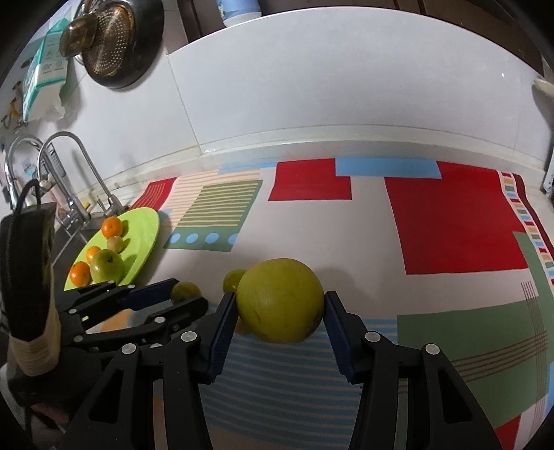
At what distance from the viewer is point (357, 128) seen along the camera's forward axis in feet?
0.870

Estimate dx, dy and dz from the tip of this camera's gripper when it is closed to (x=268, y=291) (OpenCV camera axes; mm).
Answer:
(-6, -11, -30)

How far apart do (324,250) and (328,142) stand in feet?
0.567

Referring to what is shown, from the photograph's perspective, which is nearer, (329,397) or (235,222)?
(329,397)

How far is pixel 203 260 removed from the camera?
21.9 centimetres

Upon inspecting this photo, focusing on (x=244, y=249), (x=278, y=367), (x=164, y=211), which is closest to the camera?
(x=278, y=367)

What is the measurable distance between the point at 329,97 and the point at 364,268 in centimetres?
23.3

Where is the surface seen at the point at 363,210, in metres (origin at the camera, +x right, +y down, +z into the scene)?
(0.093, -0.031, 0.224)

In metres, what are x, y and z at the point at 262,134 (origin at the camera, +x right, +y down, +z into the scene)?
(-0.027, -0.163, 0.307)

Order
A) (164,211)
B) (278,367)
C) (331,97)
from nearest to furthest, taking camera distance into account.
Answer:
(278,367) < (331,97) < (164,211)

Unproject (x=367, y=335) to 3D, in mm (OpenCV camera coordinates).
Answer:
(34, 39, 73)

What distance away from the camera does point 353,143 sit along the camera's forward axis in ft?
0.889

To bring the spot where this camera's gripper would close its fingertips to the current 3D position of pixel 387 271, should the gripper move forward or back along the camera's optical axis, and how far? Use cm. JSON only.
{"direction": "forward", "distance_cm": 3.6}

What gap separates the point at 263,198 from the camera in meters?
0.275

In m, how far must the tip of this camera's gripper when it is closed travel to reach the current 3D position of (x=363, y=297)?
0.070

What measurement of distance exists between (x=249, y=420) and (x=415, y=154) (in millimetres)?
359

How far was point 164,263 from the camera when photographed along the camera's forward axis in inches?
8.99

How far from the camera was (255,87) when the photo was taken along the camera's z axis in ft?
0.826

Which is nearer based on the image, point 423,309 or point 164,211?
point 423,309

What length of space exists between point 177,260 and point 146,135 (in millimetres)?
301

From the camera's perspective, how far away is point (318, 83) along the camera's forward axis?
233 millimetres

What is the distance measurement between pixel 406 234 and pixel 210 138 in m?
0.332

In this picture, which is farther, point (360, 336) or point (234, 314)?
point (234, 314)

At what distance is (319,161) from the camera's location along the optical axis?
0.958 feet

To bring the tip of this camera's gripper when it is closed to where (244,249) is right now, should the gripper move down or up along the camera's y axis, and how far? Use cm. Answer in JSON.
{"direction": "up", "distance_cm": 2.5}

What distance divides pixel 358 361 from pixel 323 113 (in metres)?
0.302

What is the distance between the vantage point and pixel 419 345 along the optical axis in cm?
11.5
